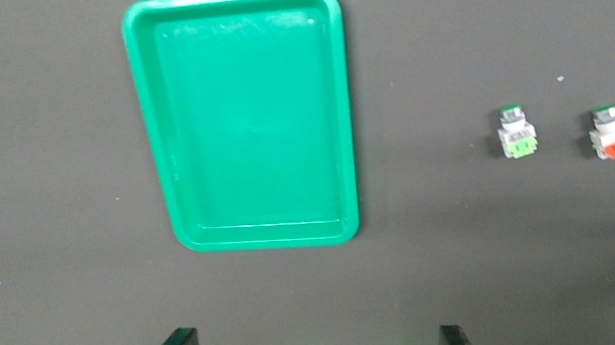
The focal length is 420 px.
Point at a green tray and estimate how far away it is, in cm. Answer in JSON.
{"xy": [249, 120], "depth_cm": 55.2}
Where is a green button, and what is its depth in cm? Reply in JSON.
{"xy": [517, 135], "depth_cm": 51.3}
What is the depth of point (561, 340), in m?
0.65
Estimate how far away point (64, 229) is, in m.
0.63
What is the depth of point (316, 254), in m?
0.62
